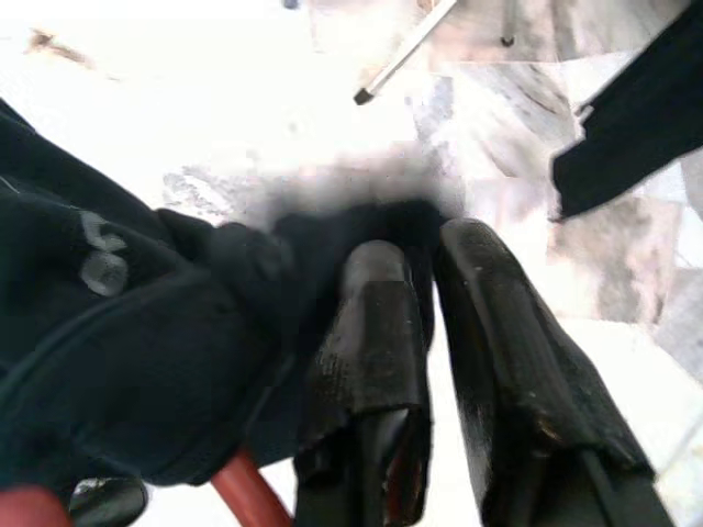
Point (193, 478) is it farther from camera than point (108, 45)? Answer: No
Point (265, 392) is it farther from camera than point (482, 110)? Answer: No
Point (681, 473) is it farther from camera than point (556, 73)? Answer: No
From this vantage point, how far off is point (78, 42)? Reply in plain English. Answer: Point (78, 42) sits 81.7 cm from the camera.
